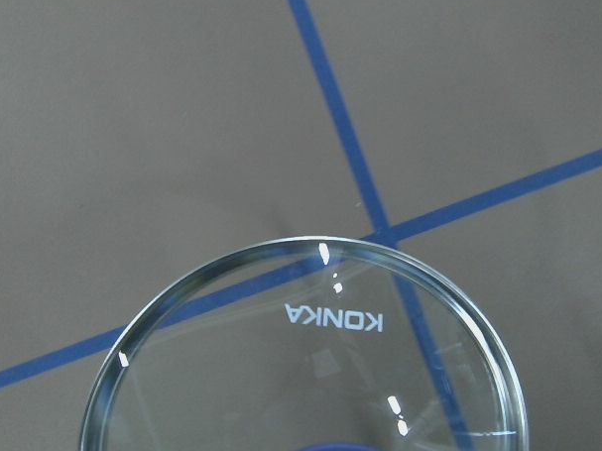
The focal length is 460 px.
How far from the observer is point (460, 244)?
0.27 m

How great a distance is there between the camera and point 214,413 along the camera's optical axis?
249 mm

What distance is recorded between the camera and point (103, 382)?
0.20 metres

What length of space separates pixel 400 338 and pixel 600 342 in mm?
129

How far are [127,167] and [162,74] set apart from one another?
5.7 cm

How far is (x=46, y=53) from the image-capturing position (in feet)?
0.86

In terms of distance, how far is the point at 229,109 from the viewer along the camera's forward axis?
0.874ft

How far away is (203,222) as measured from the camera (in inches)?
10.67

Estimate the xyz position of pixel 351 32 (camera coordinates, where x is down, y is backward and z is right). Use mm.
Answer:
(-110, -264, 29)

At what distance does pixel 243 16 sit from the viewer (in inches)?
10.35

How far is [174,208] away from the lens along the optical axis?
0.887 feet

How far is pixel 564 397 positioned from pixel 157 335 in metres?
0.25

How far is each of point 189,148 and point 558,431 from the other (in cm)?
28.2

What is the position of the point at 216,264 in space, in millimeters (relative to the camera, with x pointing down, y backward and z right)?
(17, -204, -37)

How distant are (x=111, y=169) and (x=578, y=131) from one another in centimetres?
27.3

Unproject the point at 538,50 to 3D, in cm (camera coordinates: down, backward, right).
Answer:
(-10.1, -26.6, 13.6)

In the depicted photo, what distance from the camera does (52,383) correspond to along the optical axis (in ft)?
0.91

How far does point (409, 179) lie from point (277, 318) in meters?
0.11
